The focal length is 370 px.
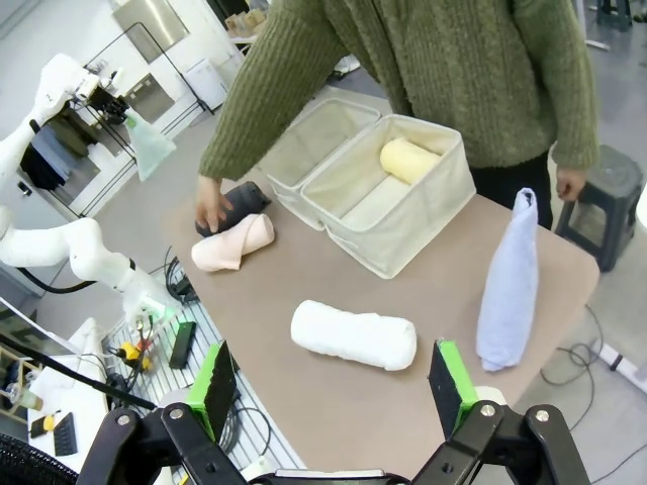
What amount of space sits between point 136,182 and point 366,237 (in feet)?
13.378

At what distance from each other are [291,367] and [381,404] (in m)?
0.193

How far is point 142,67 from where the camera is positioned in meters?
3.594

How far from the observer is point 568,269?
538mm

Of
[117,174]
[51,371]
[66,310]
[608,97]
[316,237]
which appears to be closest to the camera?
[316,237]

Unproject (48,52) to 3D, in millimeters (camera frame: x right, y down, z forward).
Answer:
(-3088, -2237, 2796)

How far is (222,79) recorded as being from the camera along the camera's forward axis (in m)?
4.025

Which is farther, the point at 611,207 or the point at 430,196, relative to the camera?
the point at 611,207

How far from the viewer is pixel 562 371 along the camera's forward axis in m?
1.155

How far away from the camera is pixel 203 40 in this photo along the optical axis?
384.2 centimetres

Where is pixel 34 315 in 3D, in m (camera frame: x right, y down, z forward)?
(-3.590, 0.787, 3.498)

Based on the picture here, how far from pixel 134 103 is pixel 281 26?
13.385 feet

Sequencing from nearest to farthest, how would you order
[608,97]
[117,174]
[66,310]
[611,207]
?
[611,207] < [608,97] < [66,310] < [117,174]

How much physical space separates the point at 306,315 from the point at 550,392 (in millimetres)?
1107

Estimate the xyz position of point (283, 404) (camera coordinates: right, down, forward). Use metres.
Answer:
(-0.075, 0.278, 0.630)

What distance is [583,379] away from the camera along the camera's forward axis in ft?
3.591

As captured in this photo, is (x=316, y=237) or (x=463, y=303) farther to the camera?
(x=316, y=237)

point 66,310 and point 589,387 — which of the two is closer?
point 589,387

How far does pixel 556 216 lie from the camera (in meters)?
1.512

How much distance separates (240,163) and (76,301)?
3.387 m

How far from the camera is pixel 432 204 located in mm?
647

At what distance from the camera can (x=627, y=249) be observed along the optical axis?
1.264 metres

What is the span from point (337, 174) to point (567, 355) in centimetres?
115.9
